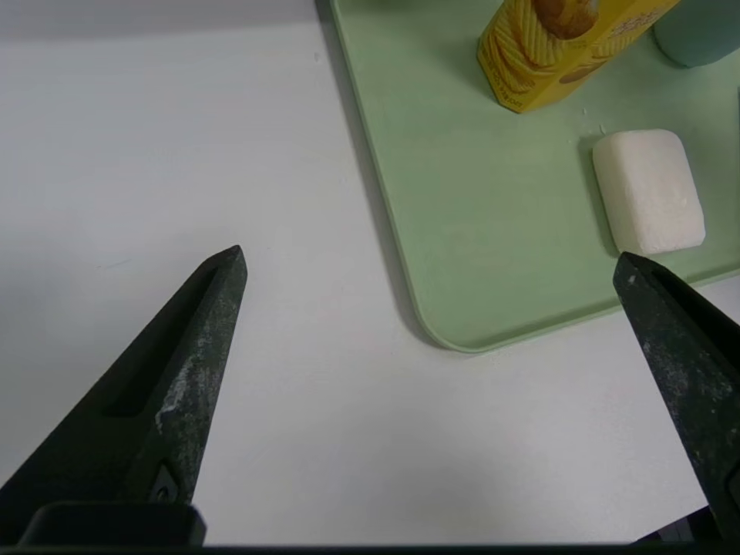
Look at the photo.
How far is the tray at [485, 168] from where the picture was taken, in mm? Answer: 323 mm
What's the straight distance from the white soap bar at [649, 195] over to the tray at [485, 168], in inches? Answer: 4.3 in
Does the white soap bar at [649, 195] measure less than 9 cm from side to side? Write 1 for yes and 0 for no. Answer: 1
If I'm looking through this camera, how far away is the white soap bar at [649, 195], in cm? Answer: 32.3 cm
